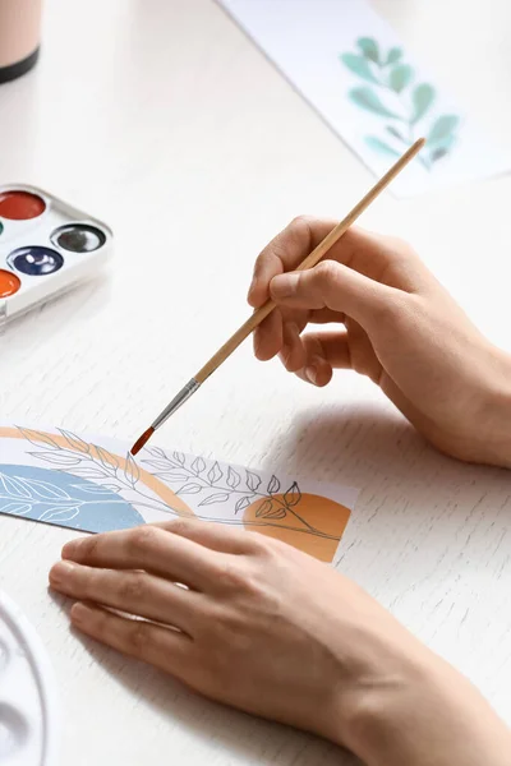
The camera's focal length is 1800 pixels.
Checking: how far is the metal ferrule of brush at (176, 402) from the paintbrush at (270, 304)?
5.7 centimeters

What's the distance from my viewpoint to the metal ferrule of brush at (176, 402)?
74.7 centimeters

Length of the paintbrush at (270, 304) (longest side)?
17.7 centimeters

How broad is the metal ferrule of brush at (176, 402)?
0.5 centimeters

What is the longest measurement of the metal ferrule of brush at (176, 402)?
2.7 centimeters

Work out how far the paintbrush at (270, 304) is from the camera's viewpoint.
75.6 centimeters

